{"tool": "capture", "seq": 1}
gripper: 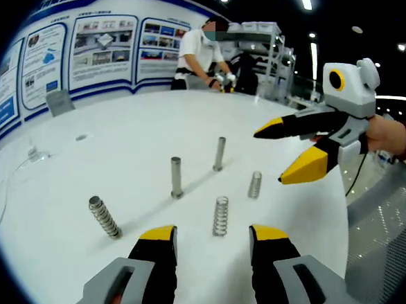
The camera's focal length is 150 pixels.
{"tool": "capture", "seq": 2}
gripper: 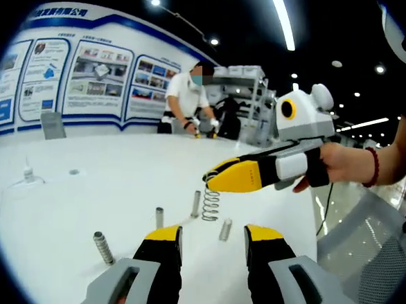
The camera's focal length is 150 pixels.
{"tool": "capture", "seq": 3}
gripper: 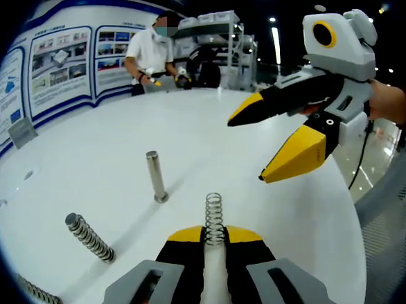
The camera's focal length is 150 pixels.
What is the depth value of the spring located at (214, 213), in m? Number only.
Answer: 0.142
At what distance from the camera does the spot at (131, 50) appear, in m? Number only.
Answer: 0.959
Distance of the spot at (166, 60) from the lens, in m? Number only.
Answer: 1.321
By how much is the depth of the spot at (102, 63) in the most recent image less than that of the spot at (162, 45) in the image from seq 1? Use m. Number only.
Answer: 0.407
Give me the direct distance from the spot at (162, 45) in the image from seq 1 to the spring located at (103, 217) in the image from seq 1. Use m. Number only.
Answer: 2.590
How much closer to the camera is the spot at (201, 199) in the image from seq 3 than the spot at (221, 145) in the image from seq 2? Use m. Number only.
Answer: 1.057
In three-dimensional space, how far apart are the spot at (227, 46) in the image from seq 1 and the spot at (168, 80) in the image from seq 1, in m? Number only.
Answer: 1.298
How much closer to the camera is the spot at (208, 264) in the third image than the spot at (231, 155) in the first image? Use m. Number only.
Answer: 0.205
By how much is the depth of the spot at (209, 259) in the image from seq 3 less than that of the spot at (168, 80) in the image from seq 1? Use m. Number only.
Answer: 2.237
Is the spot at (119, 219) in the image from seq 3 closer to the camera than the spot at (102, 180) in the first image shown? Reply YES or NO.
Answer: YES
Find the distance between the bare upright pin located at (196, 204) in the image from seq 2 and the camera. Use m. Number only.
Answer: 0.270
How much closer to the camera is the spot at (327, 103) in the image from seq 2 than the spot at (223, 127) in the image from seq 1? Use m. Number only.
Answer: 0.313
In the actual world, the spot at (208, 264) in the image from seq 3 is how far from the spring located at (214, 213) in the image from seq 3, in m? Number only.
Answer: 0.057
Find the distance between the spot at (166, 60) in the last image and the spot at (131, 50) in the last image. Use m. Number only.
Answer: 0.447
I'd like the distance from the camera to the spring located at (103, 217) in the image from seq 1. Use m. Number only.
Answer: 0.103
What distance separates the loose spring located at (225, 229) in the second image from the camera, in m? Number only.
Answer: 0.240
